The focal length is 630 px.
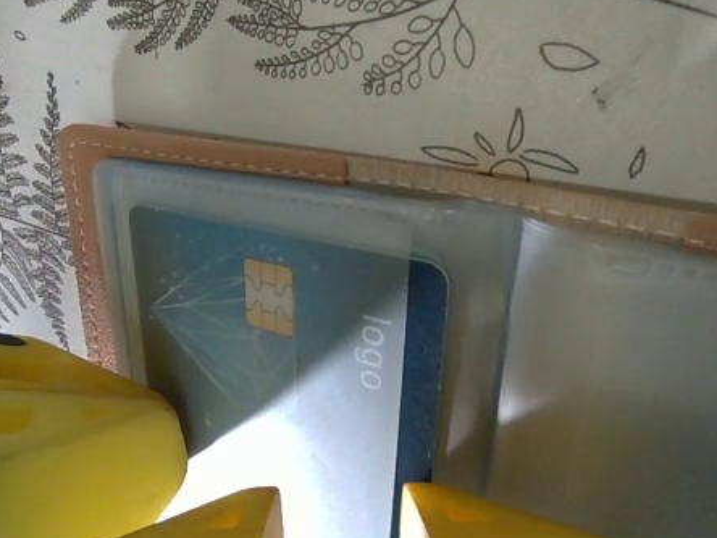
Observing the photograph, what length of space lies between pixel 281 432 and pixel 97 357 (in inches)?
2.17

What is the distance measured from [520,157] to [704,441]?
0.134 ft

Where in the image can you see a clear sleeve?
(461, 309)

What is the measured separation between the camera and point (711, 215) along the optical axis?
0.07 meters

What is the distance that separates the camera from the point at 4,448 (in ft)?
0.27

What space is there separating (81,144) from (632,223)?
0.314 ft

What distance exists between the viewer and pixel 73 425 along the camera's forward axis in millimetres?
92

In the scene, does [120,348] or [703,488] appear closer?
[703,488]

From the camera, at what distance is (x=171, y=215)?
0.330ft

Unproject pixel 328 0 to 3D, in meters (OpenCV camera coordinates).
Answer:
(-0.004, -0.036, 0.085)

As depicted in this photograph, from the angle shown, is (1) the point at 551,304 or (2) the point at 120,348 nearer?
(1) the point at 551,304

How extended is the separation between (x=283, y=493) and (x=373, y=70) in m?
0.07

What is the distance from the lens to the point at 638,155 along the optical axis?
0.238 feet

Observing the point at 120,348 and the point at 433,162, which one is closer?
the point at 433,162

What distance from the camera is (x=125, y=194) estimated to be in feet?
0.34

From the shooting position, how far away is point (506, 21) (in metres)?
0.07

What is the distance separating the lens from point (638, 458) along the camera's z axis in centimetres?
8.0

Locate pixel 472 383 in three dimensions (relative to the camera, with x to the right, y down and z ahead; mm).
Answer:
(15, 16, 86)
